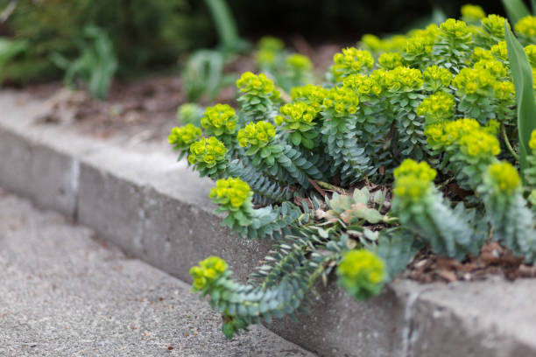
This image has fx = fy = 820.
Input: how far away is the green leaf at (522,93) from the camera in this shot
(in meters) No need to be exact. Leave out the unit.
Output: 1.00
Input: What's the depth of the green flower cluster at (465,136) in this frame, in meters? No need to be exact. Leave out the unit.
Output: 0.95
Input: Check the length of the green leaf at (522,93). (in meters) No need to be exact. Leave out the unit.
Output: 0.18
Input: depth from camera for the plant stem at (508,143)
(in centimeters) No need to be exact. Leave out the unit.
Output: 102
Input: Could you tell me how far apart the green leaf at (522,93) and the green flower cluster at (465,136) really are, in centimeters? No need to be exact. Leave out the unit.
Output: 11
